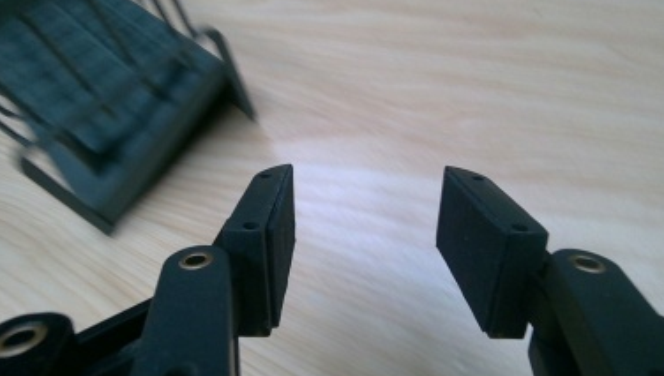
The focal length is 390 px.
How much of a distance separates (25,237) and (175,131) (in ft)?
0.303

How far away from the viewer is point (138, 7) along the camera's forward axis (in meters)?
0.213

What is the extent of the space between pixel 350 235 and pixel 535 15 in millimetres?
175

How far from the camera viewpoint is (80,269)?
6.89 inches

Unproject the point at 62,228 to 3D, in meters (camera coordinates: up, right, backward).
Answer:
(-0.020, -0.132, -0.188)

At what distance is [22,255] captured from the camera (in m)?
0.184

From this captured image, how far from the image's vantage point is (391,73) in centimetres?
21.2

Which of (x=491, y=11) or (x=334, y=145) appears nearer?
(x=334, y=145)

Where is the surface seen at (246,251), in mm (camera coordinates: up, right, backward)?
(-12, -16, -74)

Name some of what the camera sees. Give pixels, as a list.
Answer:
- dark grey wire basket (96,87)

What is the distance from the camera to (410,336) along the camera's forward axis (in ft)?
0.449

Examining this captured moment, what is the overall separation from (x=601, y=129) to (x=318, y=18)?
0.176 meters

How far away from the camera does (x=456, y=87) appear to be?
19.9cm

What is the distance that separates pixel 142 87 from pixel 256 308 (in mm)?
150

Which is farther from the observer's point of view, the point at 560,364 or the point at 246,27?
the point at 246,27

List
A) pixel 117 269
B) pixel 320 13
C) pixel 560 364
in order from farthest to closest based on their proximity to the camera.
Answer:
1. pixel 320 13
2. pixel 117 269
3. pixel 560 364

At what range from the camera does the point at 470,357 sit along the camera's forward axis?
0.427 ft

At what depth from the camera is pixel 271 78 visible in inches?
8.87
